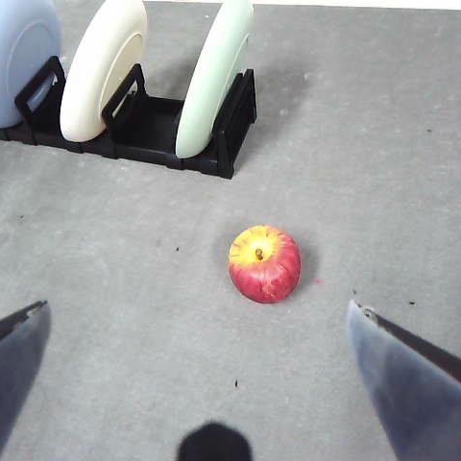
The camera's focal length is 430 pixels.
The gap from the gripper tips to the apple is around 26.8cm.
